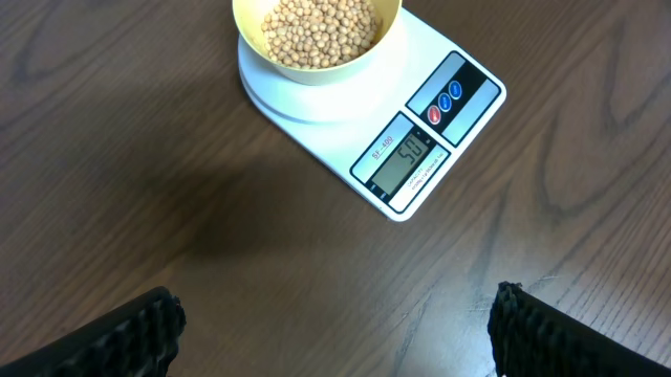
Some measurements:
The display located at (405, 162), left of the hand or right of it? Right.
How far is the display located at (405, 162) from where the picture was taken? 0.276 metres.
